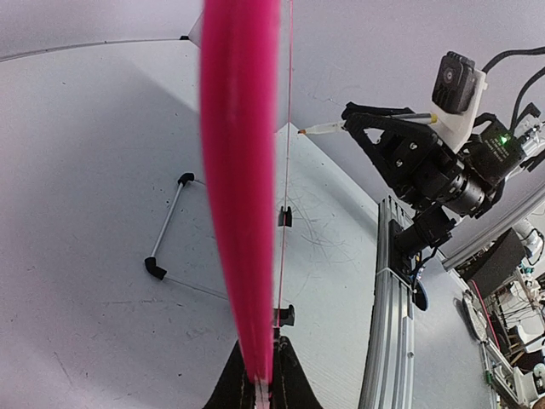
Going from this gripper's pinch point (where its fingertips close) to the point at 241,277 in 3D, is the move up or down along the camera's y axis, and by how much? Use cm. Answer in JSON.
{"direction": "up", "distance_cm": 3.9}

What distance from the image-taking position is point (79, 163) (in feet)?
0.94

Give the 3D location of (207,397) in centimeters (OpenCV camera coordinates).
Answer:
(-5.2, 17.6, 21.4)

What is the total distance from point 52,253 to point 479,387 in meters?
0.90

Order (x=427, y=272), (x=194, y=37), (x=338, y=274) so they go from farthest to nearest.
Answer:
(x=194, y=37)
(x=427, y=272)
(x=338, y=274)

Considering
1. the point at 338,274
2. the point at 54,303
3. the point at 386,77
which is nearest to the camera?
the point at 54,303

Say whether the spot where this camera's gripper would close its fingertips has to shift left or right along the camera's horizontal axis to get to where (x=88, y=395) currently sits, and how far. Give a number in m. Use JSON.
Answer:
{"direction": "left", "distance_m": 0.135}

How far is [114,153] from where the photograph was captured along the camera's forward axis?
327 mm

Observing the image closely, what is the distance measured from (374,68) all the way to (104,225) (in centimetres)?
66.7

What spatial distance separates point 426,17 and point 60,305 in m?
0.83

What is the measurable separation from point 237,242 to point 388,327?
1.559 feet

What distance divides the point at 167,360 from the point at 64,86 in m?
0.39

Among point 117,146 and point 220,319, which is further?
point 117,146

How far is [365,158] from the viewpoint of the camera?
2.406ft

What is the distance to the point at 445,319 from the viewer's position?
58.9 centimetres

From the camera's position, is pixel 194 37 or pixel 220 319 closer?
pixel 220 319

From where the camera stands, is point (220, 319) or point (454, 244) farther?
point (454, 244)

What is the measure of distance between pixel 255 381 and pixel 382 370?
15.32 inches

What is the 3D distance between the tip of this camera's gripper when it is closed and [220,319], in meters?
0.20

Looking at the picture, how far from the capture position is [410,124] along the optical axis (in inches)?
8.96

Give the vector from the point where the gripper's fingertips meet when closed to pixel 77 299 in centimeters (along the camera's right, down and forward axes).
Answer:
(-16.1, 3.3, 10.8)

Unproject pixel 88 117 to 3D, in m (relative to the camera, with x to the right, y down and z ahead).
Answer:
(-0.241, -0.112, 0.334)

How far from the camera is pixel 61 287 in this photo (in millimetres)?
199

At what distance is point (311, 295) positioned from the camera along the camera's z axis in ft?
1.24

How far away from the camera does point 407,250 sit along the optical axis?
591mm

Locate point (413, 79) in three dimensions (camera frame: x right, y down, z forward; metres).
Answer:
(0.363, -0.293, 0.606)

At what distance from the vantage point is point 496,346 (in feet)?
2.22
